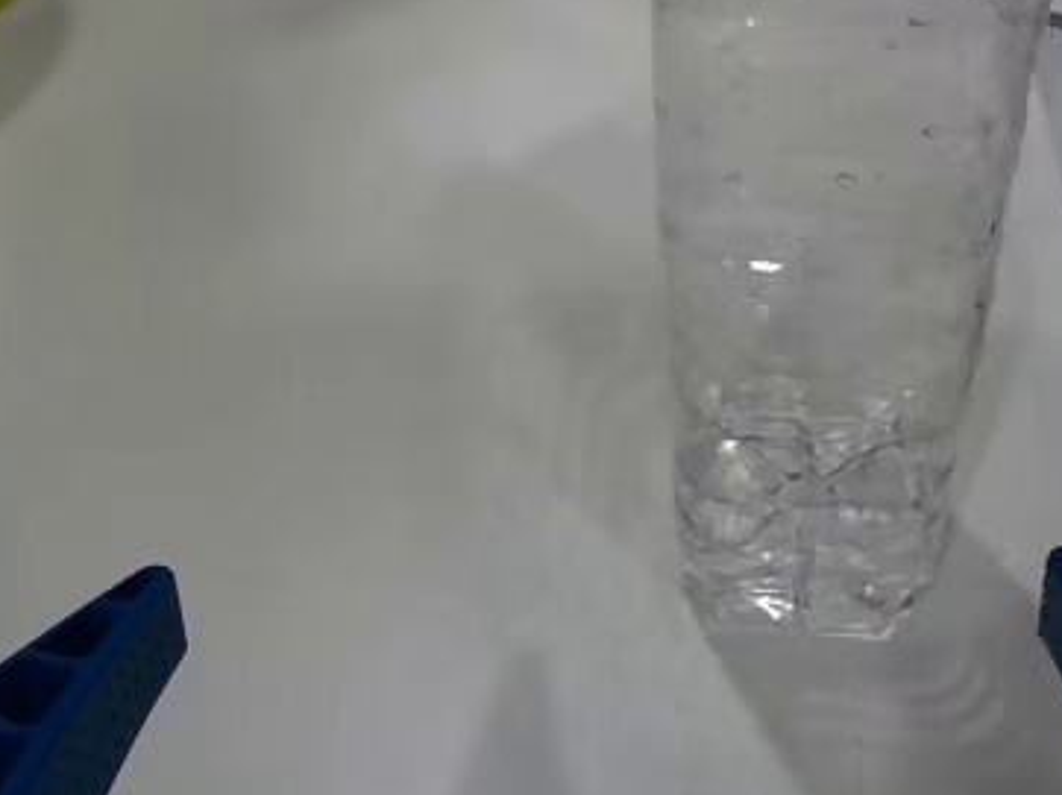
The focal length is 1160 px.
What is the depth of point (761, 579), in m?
0.26
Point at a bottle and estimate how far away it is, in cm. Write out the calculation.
Position in the image: (843, 148)
Endpoints: (655, 79), (1028, 79)
Size in the image = 1028 - 655 = 373 px
Actual size ≈ 5.6 cm
Depth = focal length * actual size / size in the image = 1160 * 5.6 / 373 = 17.4 cm
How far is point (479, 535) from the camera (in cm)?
28.4
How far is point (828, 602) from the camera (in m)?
0.26
